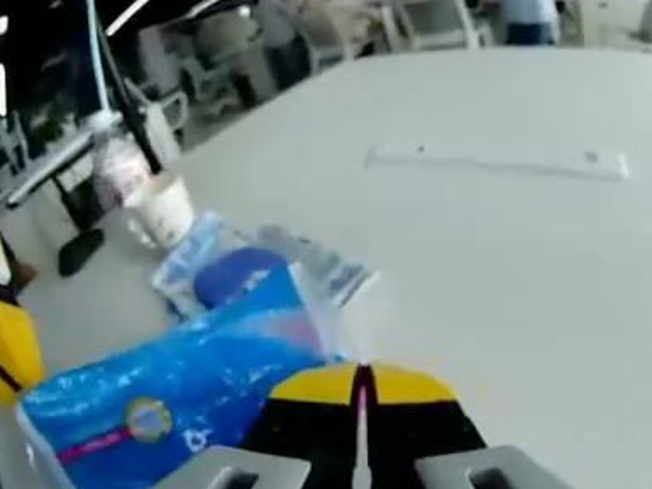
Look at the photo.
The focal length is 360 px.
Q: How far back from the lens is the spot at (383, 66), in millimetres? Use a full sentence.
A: Relative to the camera, the spot at (383, 66) sits at a depth of 802 millimetres.
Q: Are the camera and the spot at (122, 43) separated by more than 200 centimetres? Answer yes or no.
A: yes
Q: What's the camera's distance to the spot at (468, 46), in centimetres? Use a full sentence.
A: From the viewpoint of this photo, the spot at (468, 46) is 193.6 centimetres away.
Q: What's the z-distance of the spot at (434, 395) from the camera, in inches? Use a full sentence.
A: From the viewpoint of this photo, the spot at (434, 395) is 3.5 inches away.
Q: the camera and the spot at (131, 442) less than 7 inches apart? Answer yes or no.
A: yes
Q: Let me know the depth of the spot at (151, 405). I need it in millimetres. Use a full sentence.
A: The estimated depth of the spot at (151, 405) from the camera is 120 millimetres.
